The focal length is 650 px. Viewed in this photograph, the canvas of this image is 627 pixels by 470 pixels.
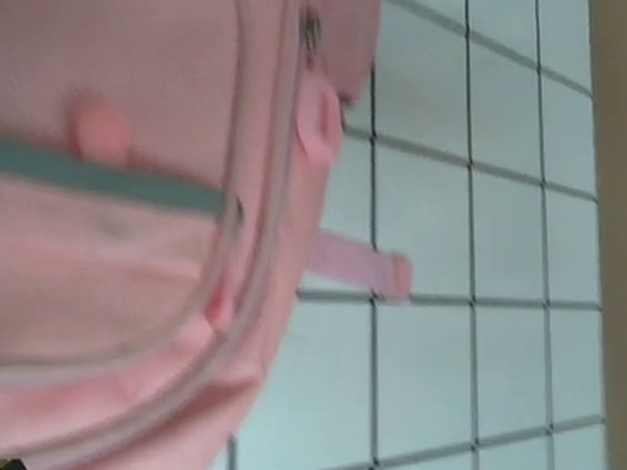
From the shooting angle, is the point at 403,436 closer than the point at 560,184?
Yes

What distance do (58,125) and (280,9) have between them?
0.100 m

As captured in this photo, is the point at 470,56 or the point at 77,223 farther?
the point at 470,56

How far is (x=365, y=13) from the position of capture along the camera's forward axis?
0.319m

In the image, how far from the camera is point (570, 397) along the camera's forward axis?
0.531 meters

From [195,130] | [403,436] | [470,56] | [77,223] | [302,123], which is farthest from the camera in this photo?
[470,56]

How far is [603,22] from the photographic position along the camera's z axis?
68.9cm

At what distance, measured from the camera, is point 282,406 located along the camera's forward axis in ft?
1.119

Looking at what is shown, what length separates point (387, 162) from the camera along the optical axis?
412 millimetres

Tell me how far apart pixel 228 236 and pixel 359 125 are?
206 millimetres

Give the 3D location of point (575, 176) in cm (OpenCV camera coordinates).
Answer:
(23.4, -5.2, 57.0)

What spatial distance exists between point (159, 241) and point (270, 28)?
9.3 centimetres

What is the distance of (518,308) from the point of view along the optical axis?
49.3 centimetres

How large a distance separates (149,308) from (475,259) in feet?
1.036

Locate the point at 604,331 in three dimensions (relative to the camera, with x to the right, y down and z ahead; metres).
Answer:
(0.298, 0.099, 0.647)

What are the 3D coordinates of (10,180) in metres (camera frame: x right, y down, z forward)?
(-0.078, -0.014, 0.171)

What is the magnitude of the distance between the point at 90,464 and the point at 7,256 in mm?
64

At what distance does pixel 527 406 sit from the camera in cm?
48.9

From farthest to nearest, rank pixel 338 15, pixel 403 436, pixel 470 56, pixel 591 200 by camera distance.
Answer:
pixel 591 200 > pixel 470 56 > pixel 403 436 > pixel 338 15

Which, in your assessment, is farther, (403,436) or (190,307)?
(403,436)

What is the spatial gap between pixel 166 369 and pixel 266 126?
0.295ft

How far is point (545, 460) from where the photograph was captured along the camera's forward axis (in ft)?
1.635

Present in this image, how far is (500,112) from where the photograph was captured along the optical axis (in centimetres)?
50.1
